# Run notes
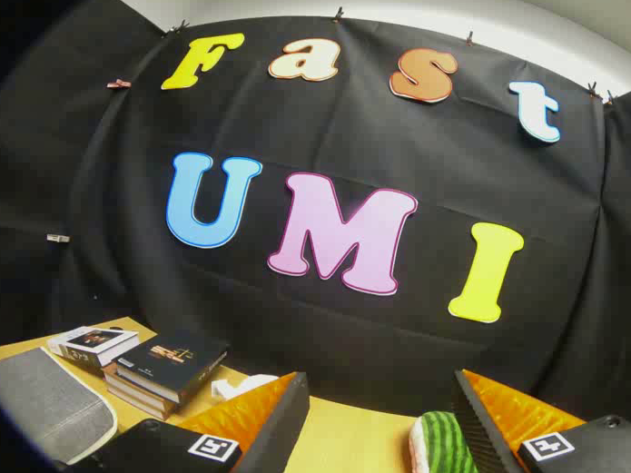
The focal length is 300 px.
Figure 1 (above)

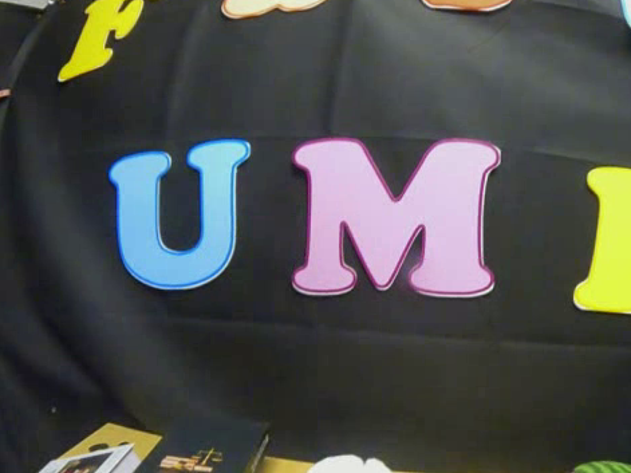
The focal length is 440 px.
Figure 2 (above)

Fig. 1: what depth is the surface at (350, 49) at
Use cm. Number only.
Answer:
80
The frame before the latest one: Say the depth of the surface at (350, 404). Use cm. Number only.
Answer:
74
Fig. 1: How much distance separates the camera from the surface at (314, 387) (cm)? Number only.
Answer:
76
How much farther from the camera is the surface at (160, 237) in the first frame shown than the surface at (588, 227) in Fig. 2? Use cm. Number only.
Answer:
22
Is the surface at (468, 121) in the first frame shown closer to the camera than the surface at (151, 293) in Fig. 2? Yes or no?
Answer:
yes
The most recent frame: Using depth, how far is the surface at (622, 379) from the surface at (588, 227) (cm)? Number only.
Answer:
36
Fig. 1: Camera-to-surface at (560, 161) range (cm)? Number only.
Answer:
65
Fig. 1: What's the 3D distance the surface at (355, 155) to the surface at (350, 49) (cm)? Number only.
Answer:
46
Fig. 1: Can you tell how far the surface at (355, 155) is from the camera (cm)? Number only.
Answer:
78
